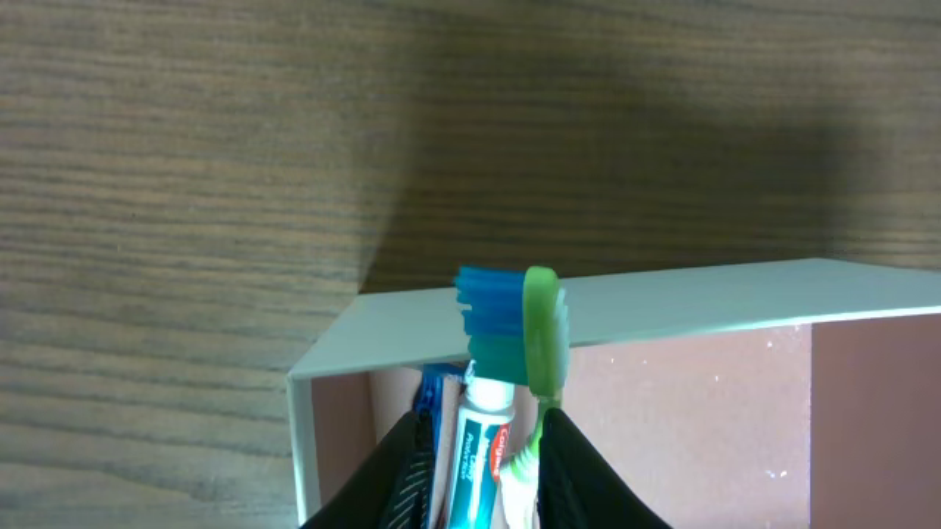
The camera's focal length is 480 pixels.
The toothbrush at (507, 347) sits 2.3 centimetres from the gripper's fingertips.
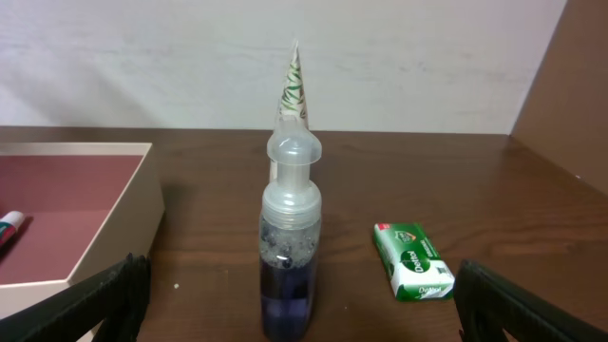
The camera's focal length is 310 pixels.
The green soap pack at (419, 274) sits 22.6 centimetres from the gripper's fingertips.
